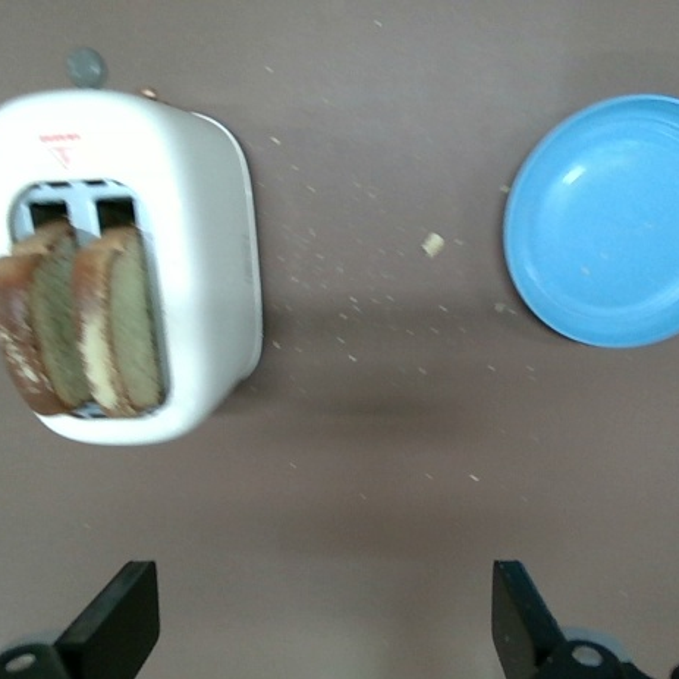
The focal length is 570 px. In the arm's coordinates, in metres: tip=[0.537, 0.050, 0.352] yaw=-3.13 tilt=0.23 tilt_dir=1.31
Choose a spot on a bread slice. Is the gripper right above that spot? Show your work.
Bread slice: at (109, 279)
Where the gripper would land: (375, 304)
Offset right in the image ≈ -0.132 m
Offset up in the image ≈ 0.061 m
Image right, in the arm's axes = (cos(yaw), sin(yaw)) = (cos(-3.13), sin(-3.13)) = (-1.000, -0.012)
Image up, in the arm's axes = (-sin(yaw), cos(yaw)) = (0.012, -1.000)
Move = offset right × image right + offset up × image up = -0.132 × (-1.000, -0.012) + 0.061 × (0.012, -1.000) = (0.133, -0.059) m
Target = tip + move = (0.537, 0.050) + (0.133, -0.059) = (0.670, -0.009) m
Length of the move = √(0.133² + (-0.059)²) = 0.145 m
Lined up (within 0.02 m)? 0.145 ≥ 0.02, so no
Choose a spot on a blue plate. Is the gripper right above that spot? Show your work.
Blue plate: at (632, 211)
Where the gripper would land: (375, 304)
Offset right in the image ≈ 0.214 m
Offset up in the image ≈ 0.079 m
Image right, in the arm's axes = (cos(yaw), sin(yaw)) = (cos(-3.13), sin(-3.13)) = (-1.000, -0.012)
Image up, in the arm's axes = (-sin(yaw), cos(yaw)) = (0.012, -1.000)
Move = offset right × image right + offset up × image up = 0.214 × (-1.000, -0.012) + 0.079 × (0.012, -1.000) = (-0.213, -0.082) m
Target = tip + move = (0.537, 0.050) + (-0.213, -0.082) = (0.324, -0.032) m
Length of the move = √((-0.213)² + (-0.082)²) = 0.228 m
Lined up (within 0.02 m)? 0.228 ≥ 0.02, so no
